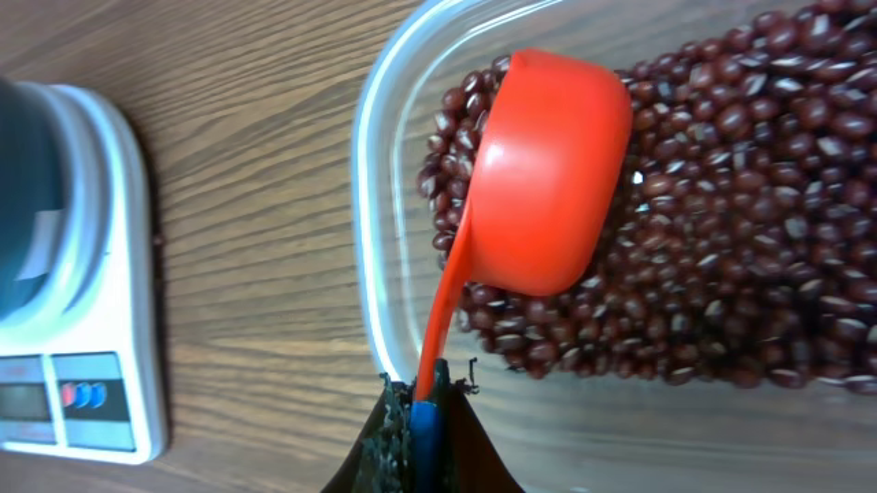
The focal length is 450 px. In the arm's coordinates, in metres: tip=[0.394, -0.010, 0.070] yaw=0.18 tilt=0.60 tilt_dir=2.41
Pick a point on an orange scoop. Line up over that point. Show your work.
Orange scoop: at (555, 137)
Going straight down, the gripper lands at: (517, 344)
Gap right in the picture ≈ 0.023 m
Gap up in the picture ≈ 0.060 m
Picture right, in the arm's axes = (cos(yaw), sin(yaw)) = (cos(0.18), sin(0.18)) = (0.984, 0.179)
Picture up, in the arm's axes = (-sin(yaw), cos(yaw)) = (-0.179, 0.984)
Move = gap right * picture right + gap up * picture up = 0.023 * (0.984, 0.179) + 0.060 * (-0.179, 0.984) = (0.012, 0.063) m
Target = tip + move = (0.394, -0.010) + (0.012, 0.063) = (0.406, 0.053) m
Length of the move = sqrt(0.012^2 + 0.063^2) = 0.064 m
Lined up before moving (within 0.02 m)? 0.064 >= 0.02, so no
